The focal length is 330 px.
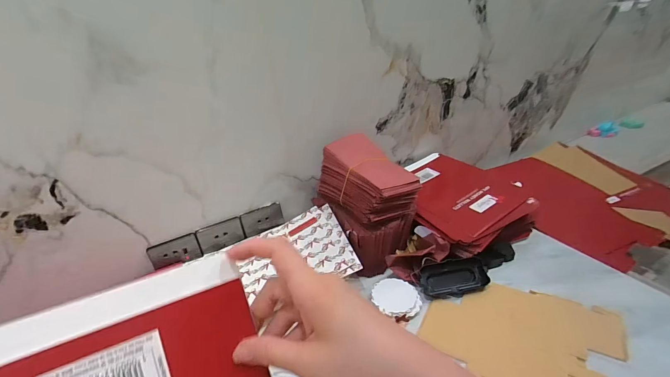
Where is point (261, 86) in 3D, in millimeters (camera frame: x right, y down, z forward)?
(-133, -186, 595)

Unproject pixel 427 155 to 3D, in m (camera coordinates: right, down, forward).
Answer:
(0.235, -0.082, 0.831)

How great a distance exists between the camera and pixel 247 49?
0.56 meters

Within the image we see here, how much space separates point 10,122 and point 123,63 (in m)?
0.16

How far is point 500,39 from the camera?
0.81 metres

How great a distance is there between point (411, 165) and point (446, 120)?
0.513 feet

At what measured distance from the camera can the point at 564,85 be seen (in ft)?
3.24

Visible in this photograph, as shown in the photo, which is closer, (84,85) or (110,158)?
(84,85)

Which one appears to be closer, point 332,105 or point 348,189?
point 348,189

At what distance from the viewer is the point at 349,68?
0.66 m

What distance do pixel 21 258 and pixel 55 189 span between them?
0.406ft

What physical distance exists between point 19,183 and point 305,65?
481mm

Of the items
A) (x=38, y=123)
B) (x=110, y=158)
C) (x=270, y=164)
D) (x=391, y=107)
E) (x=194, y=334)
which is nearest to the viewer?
(x=194, y=334)

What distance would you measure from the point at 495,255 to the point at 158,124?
0.62 meters

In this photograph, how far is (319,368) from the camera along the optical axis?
213 mm

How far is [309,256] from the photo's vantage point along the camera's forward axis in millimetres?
577

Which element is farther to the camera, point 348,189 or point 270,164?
point 270,164

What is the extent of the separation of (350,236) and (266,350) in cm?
35.2

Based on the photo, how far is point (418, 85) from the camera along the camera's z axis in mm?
733

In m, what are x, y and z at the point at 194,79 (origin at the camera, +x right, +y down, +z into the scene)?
(-0.226, -0.174, 0.525)

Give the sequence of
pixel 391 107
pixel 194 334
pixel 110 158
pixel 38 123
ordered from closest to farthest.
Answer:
pixel 194 334 < pixel 38 123 < pixel 110 158 < pixel 391 107

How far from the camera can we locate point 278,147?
0.65 meters

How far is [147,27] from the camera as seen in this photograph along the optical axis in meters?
0.47
